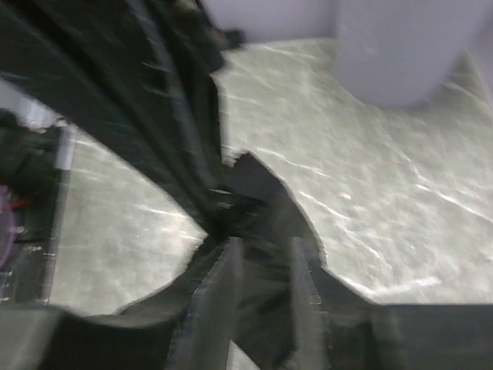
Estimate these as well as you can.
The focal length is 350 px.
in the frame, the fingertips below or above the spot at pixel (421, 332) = above
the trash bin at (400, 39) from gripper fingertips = 43 cm
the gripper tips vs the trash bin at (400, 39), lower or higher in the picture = lower
